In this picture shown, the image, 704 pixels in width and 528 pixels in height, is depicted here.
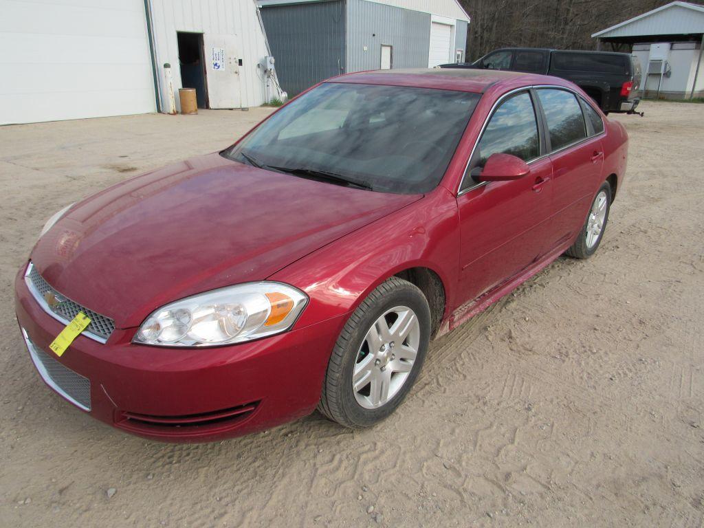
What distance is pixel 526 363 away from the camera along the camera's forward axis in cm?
325

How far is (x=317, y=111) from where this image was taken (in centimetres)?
364

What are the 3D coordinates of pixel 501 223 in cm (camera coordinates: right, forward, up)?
(88, 314, 24)

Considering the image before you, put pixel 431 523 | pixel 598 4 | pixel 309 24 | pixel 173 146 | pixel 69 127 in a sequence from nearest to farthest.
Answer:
pixel 431 523, pixel 173 146, pixel 69 127, pixel 309 24, pixel 598 4

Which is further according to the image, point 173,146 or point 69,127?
point 69,127

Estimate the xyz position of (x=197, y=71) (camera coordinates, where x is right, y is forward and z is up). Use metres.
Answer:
(-5.02, 17.34, 6.27)

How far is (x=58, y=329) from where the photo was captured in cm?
221

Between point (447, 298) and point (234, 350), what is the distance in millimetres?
1311

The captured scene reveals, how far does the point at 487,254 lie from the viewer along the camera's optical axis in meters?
3.10

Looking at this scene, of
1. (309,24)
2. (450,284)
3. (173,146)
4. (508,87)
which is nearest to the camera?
(450,284)

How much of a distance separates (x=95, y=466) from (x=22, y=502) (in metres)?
0.29

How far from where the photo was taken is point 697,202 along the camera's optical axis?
6855 millimetres

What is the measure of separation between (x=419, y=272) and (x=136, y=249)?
1348mm

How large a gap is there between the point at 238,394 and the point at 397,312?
872mm

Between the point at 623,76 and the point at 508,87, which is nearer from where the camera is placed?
the point at 508,87

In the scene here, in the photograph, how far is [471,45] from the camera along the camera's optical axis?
1444 inches

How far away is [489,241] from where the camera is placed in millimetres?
3080

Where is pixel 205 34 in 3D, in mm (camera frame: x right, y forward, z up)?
(-4265, 15492, 6662)

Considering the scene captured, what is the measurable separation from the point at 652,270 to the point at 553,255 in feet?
3.97

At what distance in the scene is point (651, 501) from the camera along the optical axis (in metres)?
2.26

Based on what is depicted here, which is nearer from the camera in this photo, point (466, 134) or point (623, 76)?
point (466, 134)

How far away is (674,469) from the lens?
2.44 meters

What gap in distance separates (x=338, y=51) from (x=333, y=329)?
2079 centimetres
